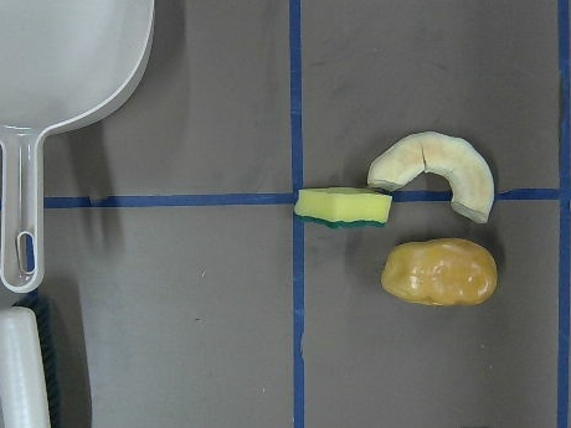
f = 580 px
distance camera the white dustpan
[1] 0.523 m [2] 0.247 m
[1] 0.523 m
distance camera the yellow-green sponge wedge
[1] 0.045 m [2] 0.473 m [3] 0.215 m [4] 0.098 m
[2] 0.473 m
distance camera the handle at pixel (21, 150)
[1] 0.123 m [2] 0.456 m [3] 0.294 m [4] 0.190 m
[2] 0.456 m
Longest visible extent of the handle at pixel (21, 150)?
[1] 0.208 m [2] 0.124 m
[2] 0.124 m
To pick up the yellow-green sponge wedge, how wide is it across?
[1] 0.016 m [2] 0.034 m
[2] 0.034 m
